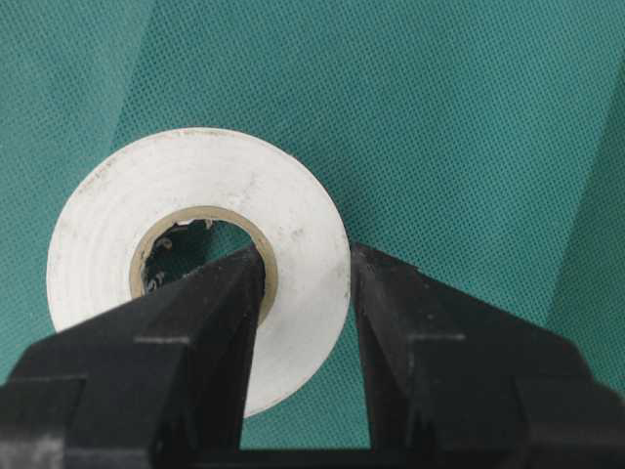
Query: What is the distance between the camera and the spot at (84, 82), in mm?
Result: 174
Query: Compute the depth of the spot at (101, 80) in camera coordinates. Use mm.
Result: 175
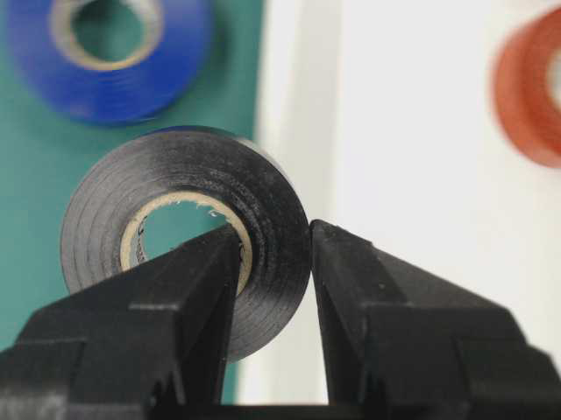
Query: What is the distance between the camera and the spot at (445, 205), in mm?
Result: 263
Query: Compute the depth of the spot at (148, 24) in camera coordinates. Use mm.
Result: 230
